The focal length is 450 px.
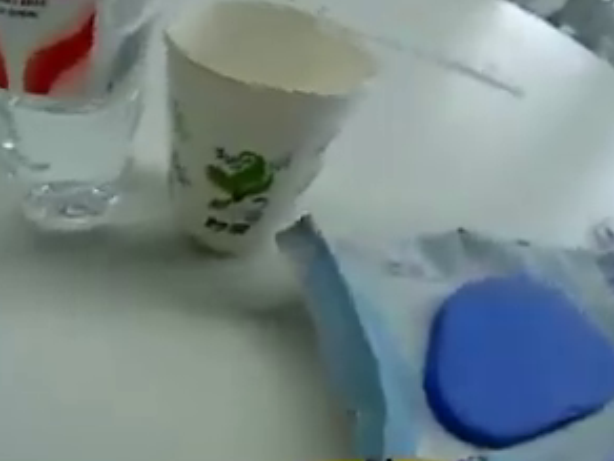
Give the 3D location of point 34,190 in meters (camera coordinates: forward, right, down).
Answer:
(0.148, -0.105, -0.017)

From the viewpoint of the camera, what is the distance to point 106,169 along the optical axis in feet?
0.502

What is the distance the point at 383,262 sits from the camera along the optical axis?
18.0 centimetres

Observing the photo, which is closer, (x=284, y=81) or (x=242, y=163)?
(x=242, y=163)

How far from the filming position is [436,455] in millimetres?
130

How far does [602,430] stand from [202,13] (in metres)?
0.235

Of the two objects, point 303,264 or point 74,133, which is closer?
point 74,133

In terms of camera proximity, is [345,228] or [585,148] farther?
[585,148]

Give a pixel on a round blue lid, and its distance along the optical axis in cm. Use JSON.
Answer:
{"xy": [497, 377], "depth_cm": 15.0}

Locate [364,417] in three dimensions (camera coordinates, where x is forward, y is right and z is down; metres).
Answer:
(0.132, 0.018, 0.059)

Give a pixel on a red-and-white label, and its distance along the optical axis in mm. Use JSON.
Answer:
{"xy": [72, 5], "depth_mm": 98}

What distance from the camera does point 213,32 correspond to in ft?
0.497

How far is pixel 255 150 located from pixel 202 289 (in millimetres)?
60

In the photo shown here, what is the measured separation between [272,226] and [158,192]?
0.182 feet

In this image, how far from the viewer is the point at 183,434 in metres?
0.128

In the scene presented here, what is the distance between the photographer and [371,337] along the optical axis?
14.3cm

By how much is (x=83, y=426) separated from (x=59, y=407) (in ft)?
0.034

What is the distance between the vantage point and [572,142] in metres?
0.402

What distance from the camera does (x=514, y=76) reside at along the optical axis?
47.0cm
